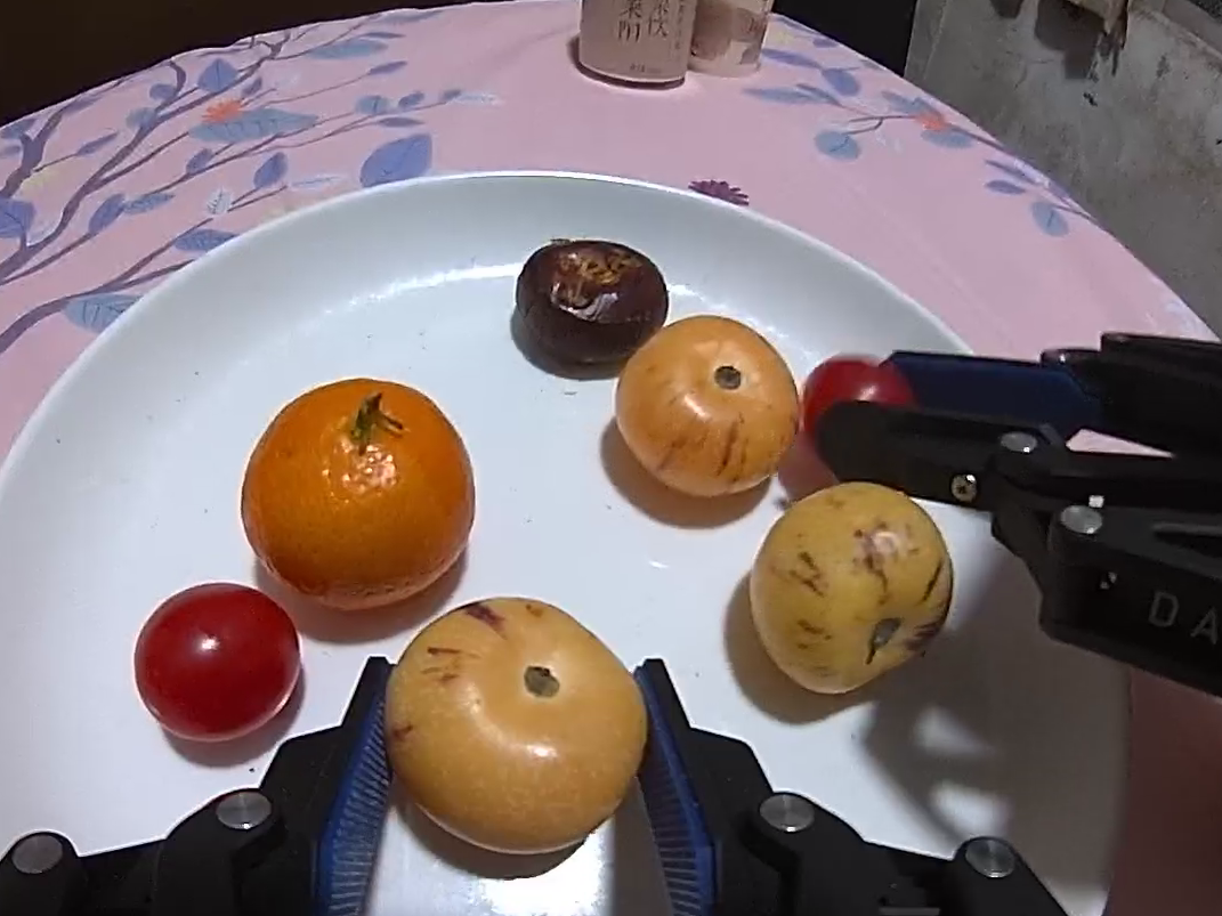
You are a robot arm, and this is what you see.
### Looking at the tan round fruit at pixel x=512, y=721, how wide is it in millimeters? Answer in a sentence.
The estimated width of the tan round fruit at pixel x=512, y=721 is 39 mm.

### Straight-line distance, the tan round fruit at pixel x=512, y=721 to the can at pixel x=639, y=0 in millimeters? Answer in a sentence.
The distance of the tan round fruit at pixel x=512, y=721 from the can at pixel x=639, y=0 is about 367 mm.

